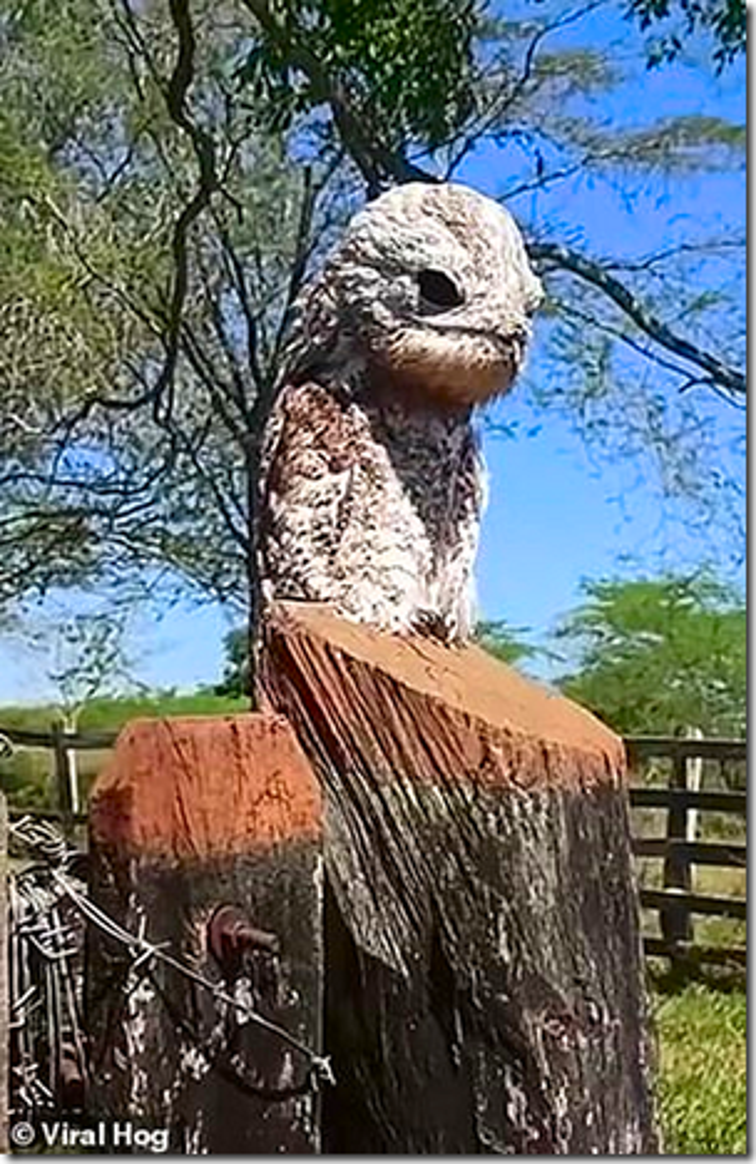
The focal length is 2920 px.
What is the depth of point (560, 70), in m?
2.559
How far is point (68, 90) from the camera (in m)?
2.616
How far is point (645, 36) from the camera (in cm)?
252.4
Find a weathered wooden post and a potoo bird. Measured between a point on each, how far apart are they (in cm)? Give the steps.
Weathered wooden post: pixel (468, 899), depth ≈ 174.1 cm
Potoo bird: pixel (394, 409), depth ≈ 194.0 cm
Gap across the image ≈ 30.7 cm
Depth gap = 194.0 - 174.1 = 19.9 cm
Distance = sqrt(gap across the image^2 + depth gap^2) = sqrt(30.7^2 + 19.9^2) = 36.6 cm
